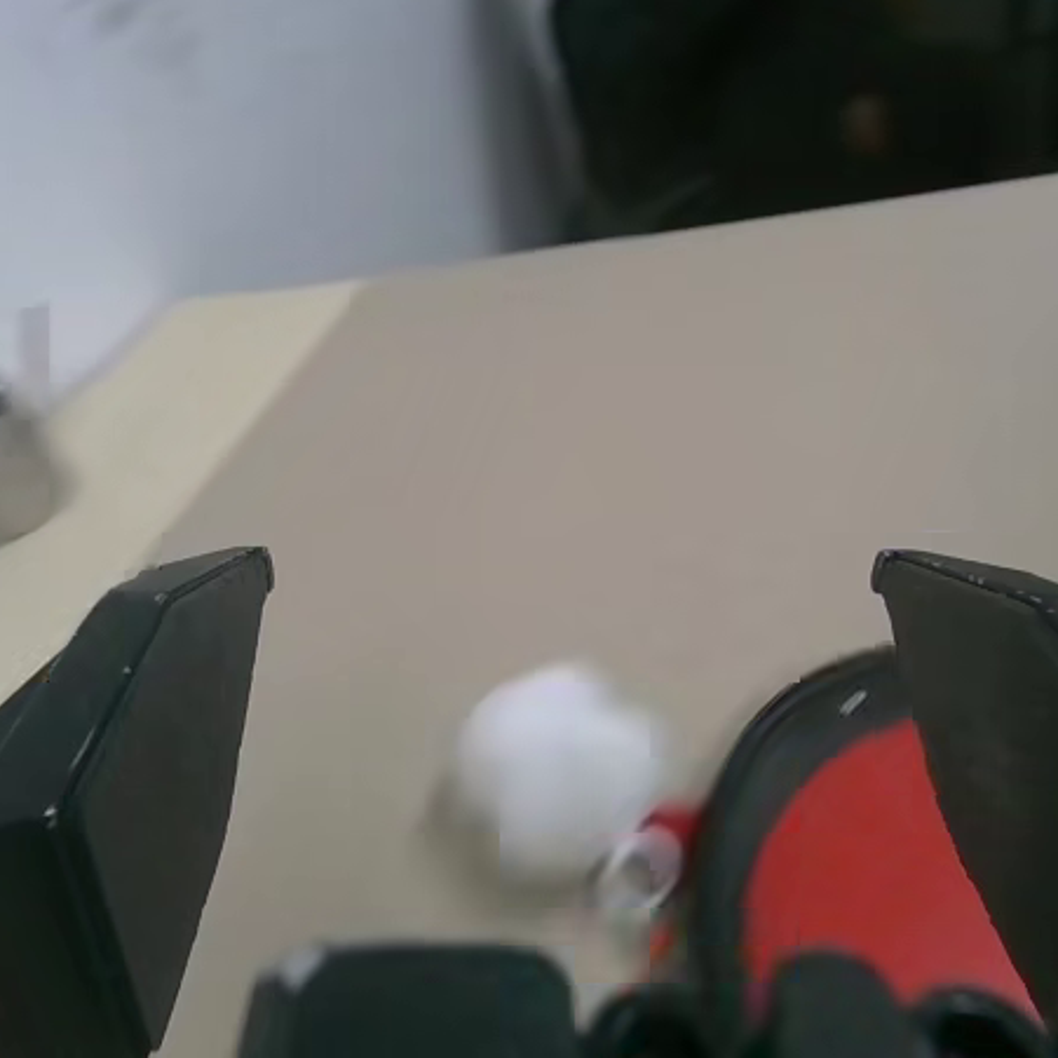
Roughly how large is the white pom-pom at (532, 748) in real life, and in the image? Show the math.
Real span ≈ 5.8 cm
Edge pixels: (485, 698), (617, 838)
Span in pixels = √((617 − 485)² + (838 − 698)²) = 192 px
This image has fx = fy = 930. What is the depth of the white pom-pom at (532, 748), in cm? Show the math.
Distance = focal length × real span / span in pixels = 930 × 5.8 / 192 = 28.1 cm
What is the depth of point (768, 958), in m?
0.23
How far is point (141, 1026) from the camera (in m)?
0.07
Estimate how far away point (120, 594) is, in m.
0.08
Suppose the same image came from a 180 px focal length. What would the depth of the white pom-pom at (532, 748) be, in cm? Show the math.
Distance = focal length × real span / span in pixels = 180 × 5.8 / 192 = 5.4 cm
